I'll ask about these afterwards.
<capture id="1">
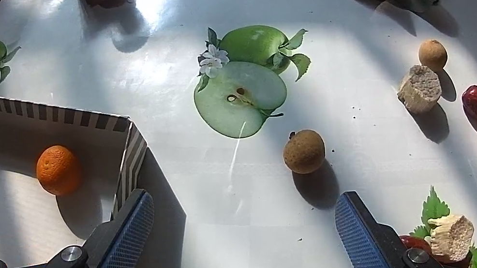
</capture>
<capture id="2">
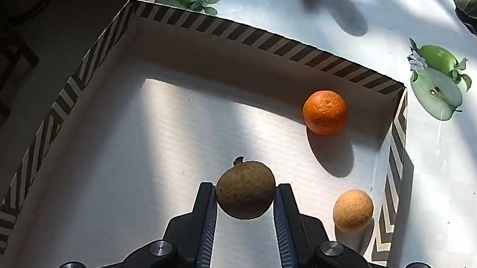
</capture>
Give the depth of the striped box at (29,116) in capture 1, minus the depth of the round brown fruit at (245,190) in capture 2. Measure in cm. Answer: 5.0
